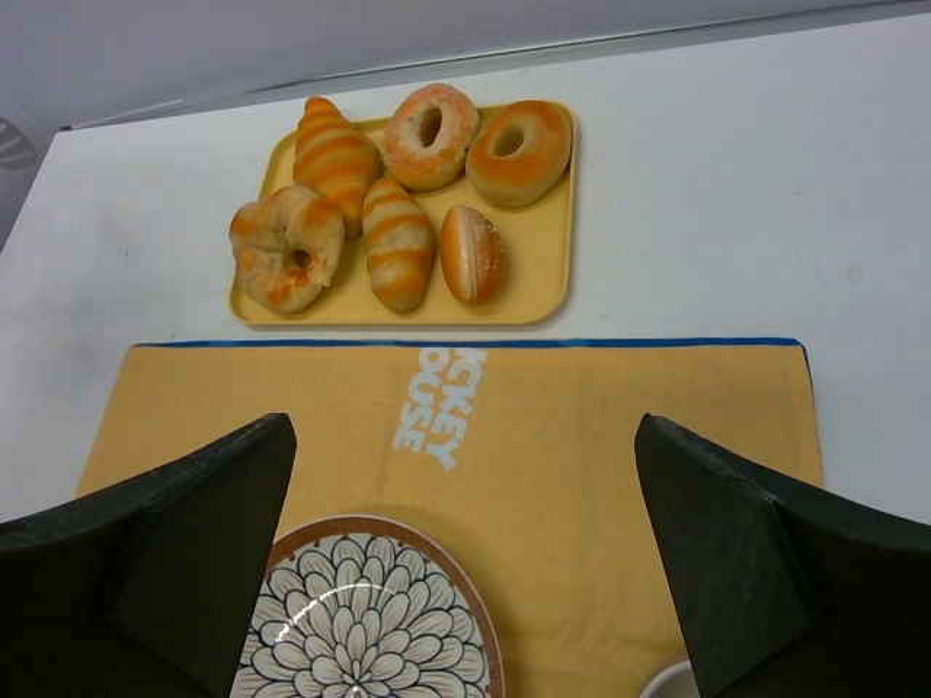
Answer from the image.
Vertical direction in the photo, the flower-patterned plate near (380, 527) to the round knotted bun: up.
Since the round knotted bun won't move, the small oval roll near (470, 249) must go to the left in the image to meet it.
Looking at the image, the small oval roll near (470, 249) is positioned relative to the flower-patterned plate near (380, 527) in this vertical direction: up.
